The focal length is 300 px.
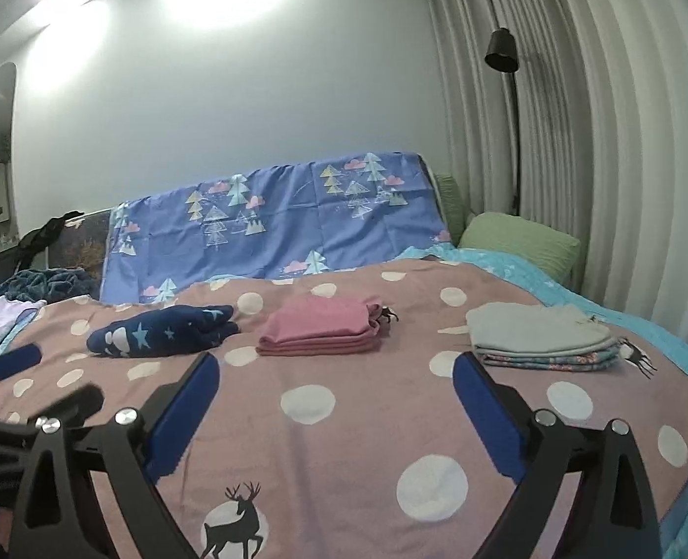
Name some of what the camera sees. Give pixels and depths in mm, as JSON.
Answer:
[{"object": "green pillow", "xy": [522, 242], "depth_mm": 869}]

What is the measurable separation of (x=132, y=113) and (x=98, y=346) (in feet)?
4.078

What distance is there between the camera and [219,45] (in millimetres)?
1099

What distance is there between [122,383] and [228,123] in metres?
1.236

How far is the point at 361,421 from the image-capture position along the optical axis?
1.028 ft

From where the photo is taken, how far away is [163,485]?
0.734 feet

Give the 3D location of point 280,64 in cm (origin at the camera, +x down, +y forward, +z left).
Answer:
(-105.0, 118.9, 30.7)

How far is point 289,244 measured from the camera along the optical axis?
3.789 ft

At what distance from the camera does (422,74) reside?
131.6 centimetres

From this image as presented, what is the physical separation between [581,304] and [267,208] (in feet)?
3.682

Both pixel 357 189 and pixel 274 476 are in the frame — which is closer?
pixel 274 476

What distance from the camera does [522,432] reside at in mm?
66

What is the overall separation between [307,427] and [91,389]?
9.47 inches

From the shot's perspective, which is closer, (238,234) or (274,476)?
(274,476)

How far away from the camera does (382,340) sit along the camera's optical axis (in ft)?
1.591

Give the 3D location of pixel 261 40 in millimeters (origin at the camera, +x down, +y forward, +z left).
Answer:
(-1202, 1134, 409)

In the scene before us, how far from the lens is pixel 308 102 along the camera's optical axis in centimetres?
126.3

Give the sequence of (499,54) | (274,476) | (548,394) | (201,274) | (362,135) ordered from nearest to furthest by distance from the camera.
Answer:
(274,476) → (548,394) → (499,54) → (201,274) → (362,135)
